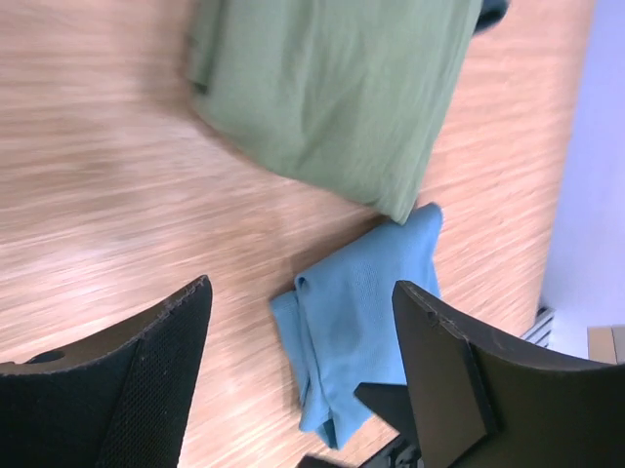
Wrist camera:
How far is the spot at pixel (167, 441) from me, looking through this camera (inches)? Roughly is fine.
about 4 in
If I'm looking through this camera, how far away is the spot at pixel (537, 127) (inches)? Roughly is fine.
about 18 in
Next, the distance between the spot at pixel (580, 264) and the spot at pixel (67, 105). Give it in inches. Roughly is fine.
about 27 in
